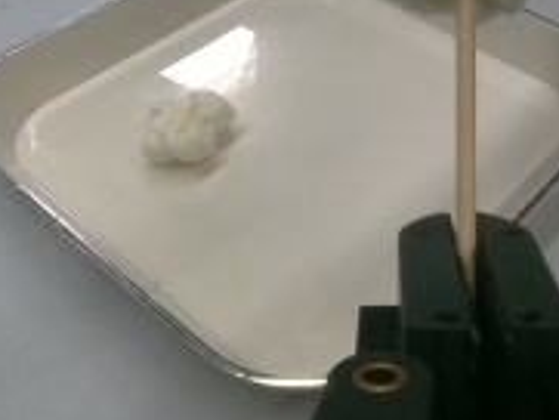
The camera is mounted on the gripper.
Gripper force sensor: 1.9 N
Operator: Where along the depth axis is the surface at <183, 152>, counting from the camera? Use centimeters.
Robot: 19.2
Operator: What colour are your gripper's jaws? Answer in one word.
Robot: Black
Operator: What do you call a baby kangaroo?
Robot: A joey
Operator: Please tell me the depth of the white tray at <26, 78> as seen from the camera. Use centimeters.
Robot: 21.7
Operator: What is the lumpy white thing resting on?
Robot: A shallow tray
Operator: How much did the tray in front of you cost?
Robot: Can't tell from the photo
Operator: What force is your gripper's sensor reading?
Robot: The gripper's force sensor reads 1.9 N.
